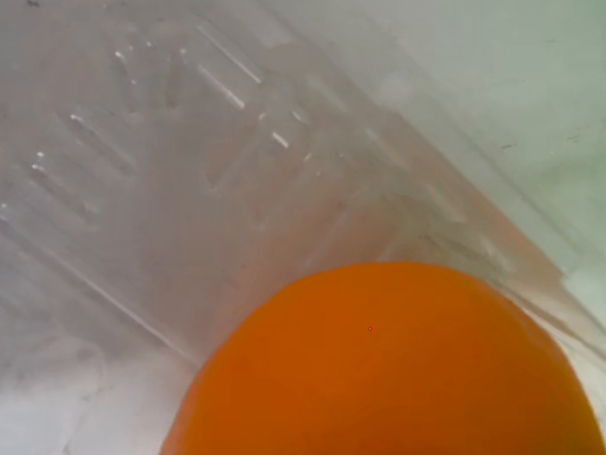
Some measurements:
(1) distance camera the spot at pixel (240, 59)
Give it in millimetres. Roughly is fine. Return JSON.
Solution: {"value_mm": 117}
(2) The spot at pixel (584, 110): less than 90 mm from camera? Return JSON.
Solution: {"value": false}
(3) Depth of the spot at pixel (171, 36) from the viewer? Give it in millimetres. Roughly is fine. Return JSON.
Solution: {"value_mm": 117}
